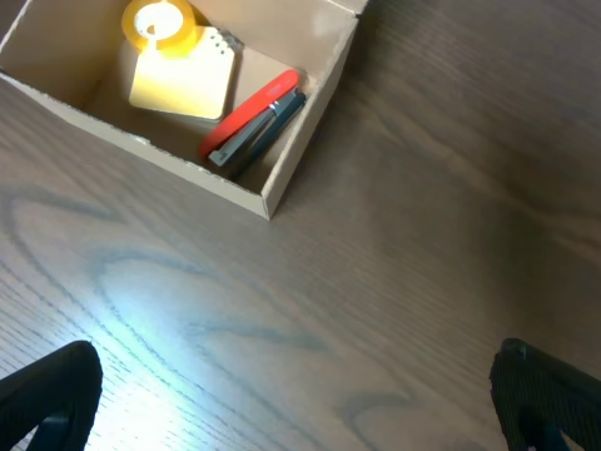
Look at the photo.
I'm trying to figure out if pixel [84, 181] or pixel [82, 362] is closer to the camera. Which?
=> Pixel [82, 362].
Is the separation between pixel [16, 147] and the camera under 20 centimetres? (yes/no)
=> No.
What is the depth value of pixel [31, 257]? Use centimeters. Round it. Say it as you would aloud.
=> Thirty-three centimetres.
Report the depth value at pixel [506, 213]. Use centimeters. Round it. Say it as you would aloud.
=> Thirty-five centimetres.
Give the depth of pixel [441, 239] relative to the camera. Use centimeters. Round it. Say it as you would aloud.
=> Thirty-four centimetres.
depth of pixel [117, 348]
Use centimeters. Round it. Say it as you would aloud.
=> Thirty-two centimetres.
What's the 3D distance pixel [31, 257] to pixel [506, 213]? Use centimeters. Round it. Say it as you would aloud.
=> Forty centimetres.
